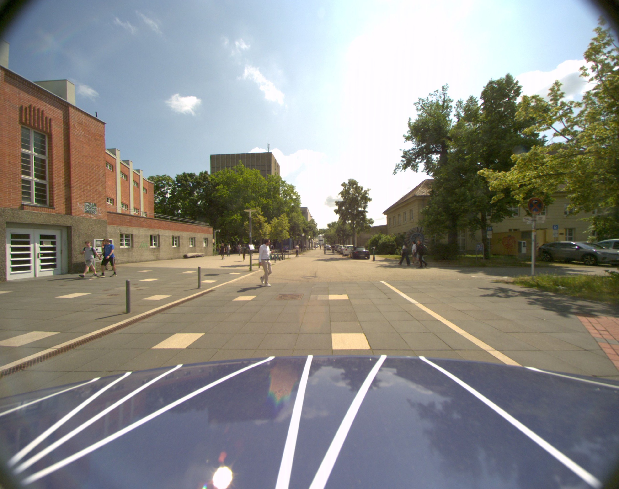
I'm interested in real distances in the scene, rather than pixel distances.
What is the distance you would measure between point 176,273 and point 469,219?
67.4 feet

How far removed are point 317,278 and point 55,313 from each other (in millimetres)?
8848

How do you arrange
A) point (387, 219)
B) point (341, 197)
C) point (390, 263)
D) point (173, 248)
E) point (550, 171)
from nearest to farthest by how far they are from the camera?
point (550, 171) → point (390, 263) → point (173, 248) → point (341, 197) → point (387, 219)

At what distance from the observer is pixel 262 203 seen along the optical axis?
1740 inches

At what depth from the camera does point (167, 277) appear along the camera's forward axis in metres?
11.6

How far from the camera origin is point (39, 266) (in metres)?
10.4

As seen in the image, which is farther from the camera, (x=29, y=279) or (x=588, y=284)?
(x=29, y=279)

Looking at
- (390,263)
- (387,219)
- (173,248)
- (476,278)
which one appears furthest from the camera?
(387,219)

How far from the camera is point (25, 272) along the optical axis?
1001 centimetres

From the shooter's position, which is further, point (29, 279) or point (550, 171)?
point (29, 279)

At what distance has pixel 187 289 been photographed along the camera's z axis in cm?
852

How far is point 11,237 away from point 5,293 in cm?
363

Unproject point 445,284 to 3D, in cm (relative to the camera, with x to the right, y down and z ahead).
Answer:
(531, 149, 859)

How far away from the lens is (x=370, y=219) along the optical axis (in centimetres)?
2646

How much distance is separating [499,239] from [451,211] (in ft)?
38.0

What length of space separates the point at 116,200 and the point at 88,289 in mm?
19108

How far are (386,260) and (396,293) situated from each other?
14.8m

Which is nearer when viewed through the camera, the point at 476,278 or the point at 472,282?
the point at 472,282

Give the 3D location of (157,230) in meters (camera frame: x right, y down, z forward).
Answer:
(-14.84, -1.61, 21.13)

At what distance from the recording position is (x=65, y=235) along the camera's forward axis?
11375 millimetres

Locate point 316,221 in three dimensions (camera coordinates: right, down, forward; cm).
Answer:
(202, -911, 7685)

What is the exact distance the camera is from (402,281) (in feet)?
31.4

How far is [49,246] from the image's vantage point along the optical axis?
35.4ft
